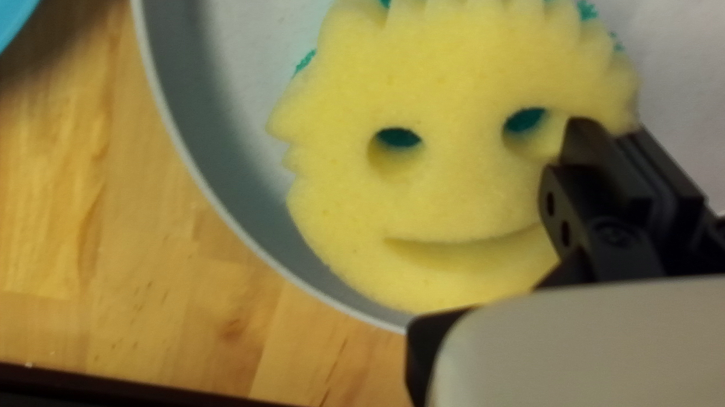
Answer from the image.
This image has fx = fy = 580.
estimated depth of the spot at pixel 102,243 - 21.7 centimetres.
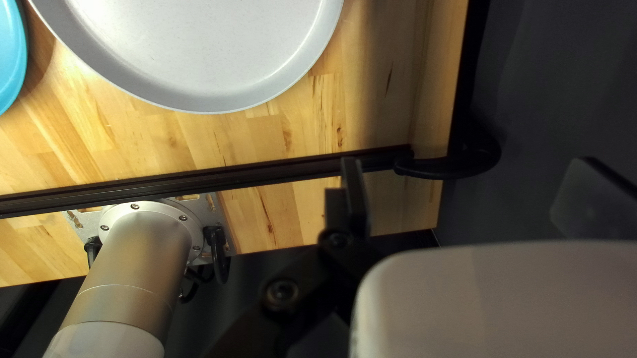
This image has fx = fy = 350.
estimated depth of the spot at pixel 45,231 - 44.6 centimetres.
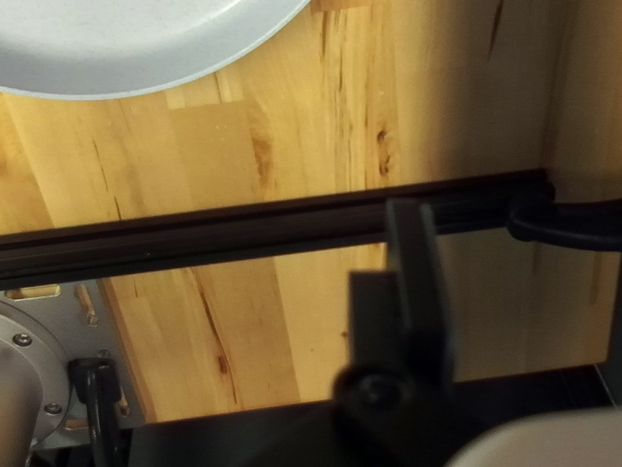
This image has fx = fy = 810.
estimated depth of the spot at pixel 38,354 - 44.8 centimetres.
